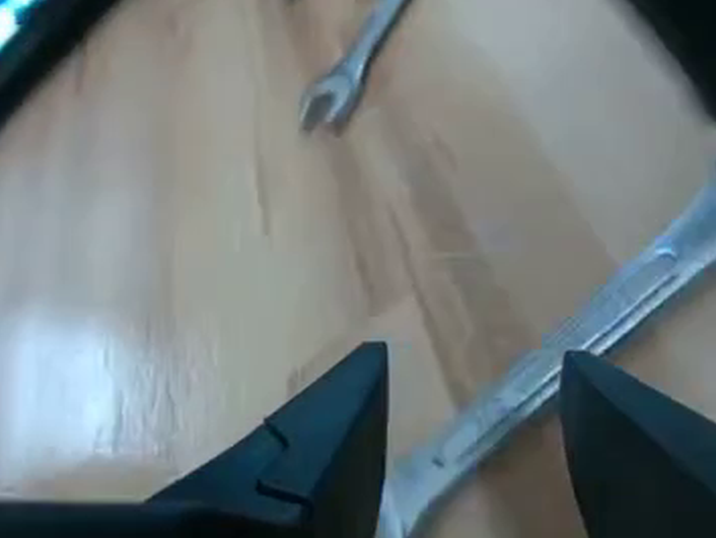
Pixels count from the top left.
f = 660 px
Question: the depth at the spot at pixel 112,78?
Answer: Approximately 30.4 cm.

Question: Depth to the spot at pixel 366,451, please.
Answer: Roughly 7.9 cm from the viewpoint.

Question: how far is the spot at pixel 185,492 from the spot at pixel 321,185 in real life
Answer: Close to 11.9 cm.

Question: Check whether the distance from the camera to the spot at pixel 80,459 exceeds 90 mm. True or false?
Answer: True.

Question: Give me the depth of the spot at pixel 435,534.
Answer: The depth is 11.5 cm.

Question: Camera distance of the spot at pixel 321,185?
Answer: Close to 17.4 cm.

